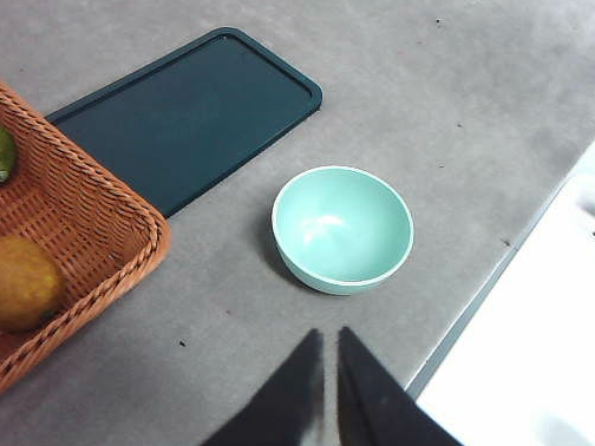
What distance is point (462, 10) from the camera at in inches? 29.4
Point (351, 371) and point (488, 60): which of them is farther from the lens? point (488, 60)
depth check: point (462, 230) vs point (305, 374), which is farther point (462, 230)
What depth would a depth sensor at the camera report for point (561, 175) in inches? 22.9
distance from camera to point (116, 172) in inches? 20.0
